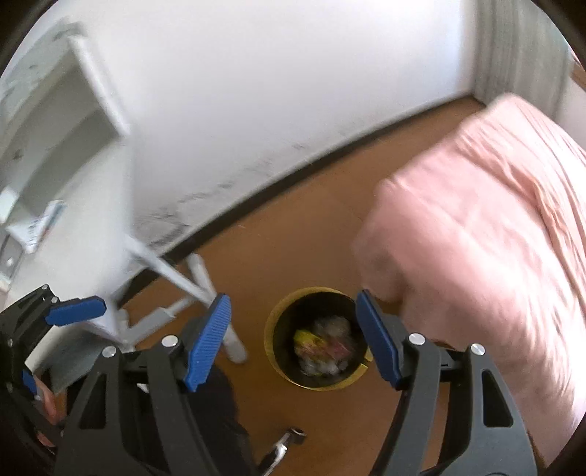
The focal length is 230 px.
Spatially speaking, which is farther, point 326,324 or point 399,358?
point 326,324

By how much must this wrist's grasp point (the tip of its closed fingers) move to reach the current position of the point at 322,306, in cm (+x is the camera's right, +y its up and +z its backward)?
(7.5, -14.7, -47.1)

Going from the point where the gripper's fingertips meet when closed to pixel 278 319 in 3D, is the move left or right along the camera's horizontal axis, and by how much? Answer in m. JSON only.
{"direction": "left", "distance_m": 0.040}

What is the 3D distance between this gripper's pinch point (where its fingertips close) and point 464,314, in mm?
341

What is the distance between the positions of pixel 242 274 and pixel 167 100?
0.694 metres

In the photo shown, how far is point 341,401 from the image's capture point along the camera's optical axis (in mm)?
555

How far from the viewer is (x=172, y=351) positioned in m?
0.065

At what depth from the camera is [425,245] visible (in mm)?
354

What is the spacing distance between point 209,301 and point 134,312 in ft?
1.603

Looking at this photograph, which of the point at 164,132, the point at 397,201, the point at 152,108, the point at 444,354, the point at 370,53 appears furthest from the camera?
the point at 370,53

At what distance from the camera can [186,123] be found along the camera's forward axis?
604 mm

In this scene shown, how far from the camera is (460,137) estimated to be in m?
0.489

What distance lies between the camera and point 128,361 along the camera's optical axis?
0.194ft

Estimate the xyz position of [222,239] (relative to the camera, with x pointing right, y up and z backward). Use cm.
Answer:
(-32.9, 0.1, -99.1)

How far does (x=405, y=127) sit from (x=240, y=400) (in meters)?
1.733

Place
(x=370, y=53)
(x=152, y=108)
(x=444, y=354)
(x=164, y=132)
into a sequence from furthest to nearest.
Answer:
1. (x=370, y=53)
2. (x=164, y=132)
3. (x=152, y=108)
4. (x=444, y=354)

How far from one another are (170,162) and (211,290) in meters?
0.512

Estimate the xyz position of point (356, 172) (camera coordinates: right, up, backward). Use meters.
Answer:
(0.314, 0.342, -1.077)

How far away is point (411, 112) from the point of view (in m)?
1.190

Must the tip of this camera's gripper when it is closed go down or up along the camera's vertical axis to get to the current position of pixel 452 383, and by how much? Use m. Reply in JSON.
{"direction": "down", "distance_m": 0.019}

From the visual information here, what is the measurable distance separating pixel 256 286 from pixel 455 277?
2.243ft

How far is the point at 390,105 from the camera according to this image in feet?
3.477

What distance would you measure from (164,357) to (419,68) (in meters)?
1.639

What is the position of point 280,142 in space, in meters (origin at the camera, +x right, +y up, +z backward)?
(-0.060, 0.407, -0.883)

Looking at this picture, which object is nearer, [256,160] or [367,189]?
[256,160]

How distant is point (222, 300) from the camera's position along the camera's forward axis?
105 millimetres

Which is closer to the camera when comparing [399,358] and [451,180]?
[399,358]
